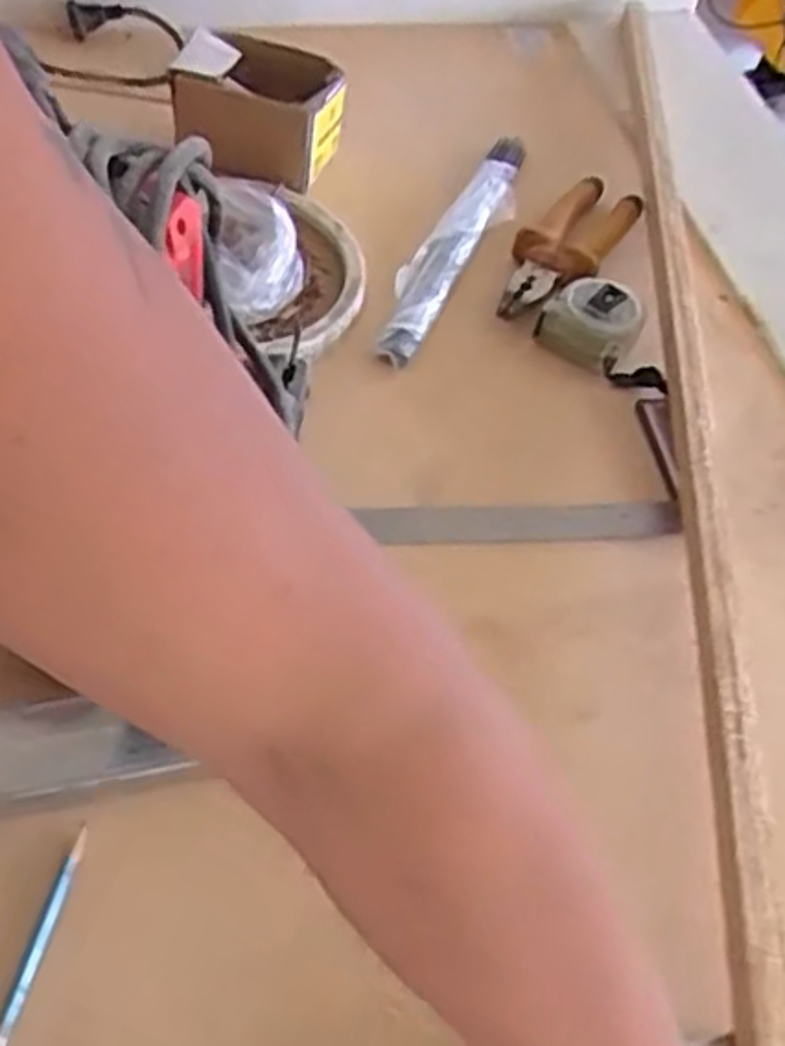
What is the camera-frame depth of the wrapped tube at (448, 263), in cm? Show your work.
Edge pixels: (516, 139), (378, 357)
True span across the view ≈ 19.3 cm
Span in the image = √((516 − 378)² + (357 − 139)²) = 258 px
Focal length ≈ 1050 px
Distance = focal length × true span / span in the image = 1050 × 19.3 / 258 = 78.5 cm
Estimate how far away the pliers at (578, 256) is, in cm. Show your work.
Edge pixels: (497, 314), (641, 197)
True span across the view ≈ 13.9 cm
Span in the image = √((641 − 497)² + (314 − 197)²) = 186 px
Distance = focal length × true span / span in the image = 1050 × 13.9 / 186 = 78.5 cm
